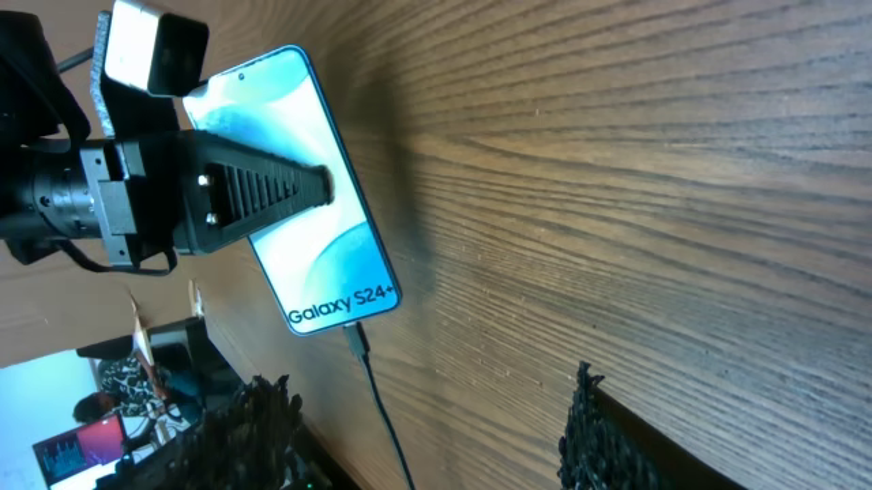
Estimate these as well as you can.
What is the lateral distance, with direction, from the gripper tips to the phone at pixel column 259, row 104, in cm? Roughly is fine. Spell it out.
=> Nine centimetres left.
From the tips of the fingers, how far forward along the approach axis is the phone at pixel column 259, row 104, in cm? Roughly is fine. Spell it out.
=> Seventeen centimetres.
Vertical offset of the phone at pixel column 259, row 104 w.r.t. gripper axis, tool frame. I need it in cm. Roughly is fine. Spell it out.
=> Four centimetres up.
